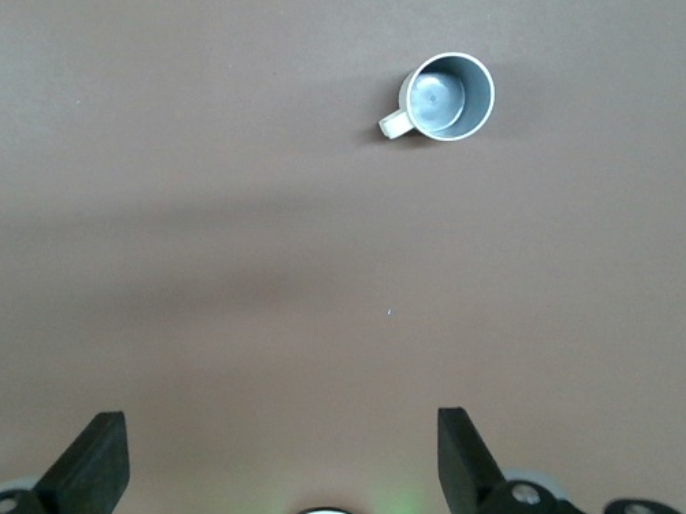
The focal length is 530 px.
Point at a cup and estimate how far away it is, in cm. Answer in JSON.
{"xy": [447, 96], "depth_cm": 58.9}
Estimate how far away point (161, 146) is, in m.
0.622
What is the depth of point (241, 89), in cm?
60.4
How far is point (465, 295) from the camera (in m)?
0.646
